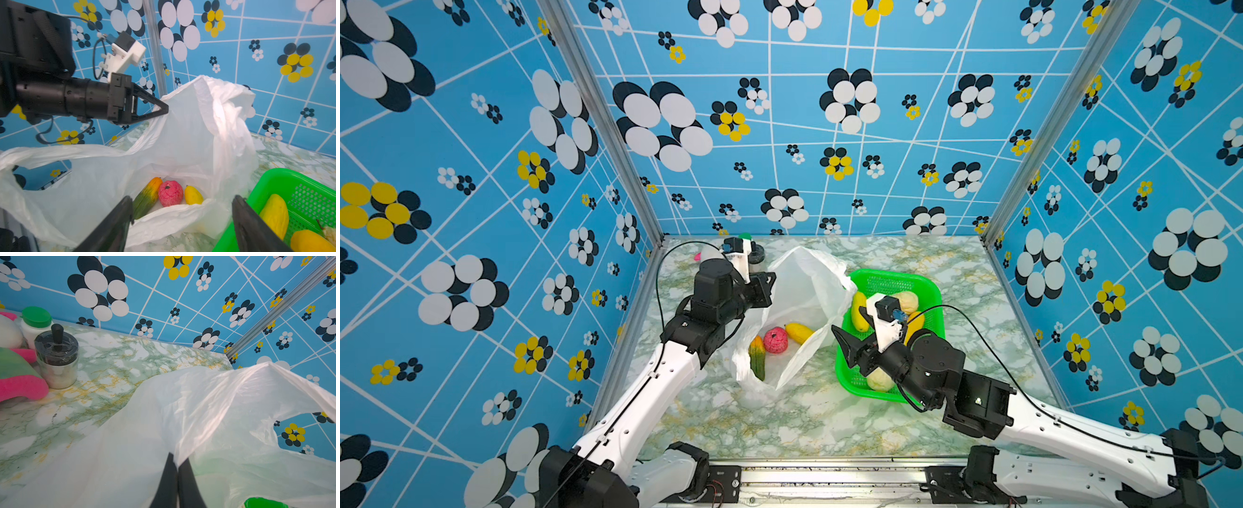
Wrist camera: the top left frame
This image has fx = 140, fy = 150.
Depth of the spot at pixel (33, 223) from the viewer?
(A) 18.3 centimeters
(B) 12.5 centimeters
(A)
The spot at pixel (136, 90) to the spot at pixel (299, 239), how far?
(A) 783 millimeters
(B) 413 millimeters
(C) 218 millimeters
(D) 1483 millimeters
(B)
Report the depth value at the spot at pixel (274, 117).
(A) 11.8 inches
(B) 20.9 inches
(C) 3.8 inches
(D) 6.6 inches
(B)
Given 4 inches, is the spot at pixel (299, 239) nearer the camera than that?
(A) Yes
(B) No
(B)
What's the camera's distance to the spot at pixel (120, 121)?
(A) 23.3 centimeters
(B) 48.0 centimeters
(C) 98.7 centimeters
(A)
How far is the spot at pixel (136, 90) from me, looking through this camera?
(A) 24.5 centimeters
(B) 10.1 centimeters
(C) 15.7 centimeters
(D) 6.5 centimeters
(A)
